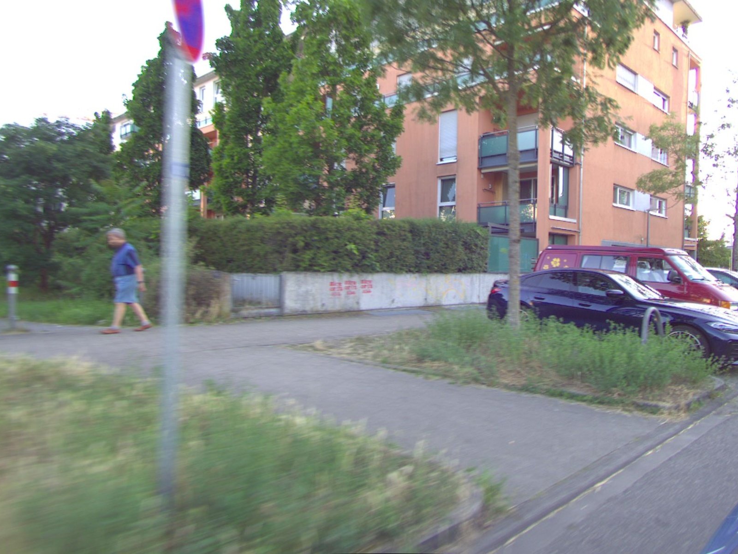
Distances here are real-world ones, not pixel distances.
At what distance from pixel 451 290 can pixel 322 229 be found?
5.04m

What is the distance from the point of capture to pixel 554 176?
19.7m

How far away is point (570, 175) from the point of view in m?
18.9

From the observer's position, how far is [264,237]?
1109 centimetres

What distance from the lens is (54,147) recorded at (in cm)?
1218

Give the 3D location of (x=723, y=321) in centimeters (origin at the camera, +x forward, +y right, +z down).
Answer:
(655, 524, 63)

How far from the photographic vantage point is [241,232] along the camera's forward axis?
11688mm

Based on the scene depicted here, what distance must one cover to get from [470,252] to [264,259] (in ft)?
22.3

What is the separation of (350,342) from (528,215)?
12.6m

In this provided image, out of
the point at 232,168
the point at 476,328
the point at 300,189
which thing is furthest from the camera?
the point at 232,168

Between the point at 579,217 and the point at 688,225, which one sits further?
the point at 688,225

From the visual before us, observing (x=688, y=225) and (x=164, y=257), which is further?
(x=688, y=225)

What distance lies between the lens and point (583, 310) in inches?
316

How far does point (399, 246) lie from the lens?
12.5 m

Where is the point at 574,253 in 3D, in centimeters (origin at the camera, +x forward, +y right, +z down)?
(1106, 505, -55)

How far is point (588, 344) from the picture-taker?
5.93 m

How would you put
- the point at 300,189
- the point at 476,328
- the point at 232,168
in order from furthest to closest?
1. the point at 232,168
2. the point at 300,189
3. the point at 476,328

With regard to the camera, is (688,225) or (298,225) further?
(688,225)

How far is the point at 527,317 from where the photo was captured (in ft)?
24.6

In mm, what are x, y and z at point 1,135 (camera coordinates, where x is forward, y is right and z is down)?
(12107, -9383, -3470)

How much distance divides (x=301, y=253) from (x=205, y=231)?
10.9 feet

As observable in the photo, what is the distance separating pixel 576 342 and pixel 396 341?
2.91 metres

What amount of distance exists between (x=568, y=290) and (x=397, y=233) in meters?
5.15
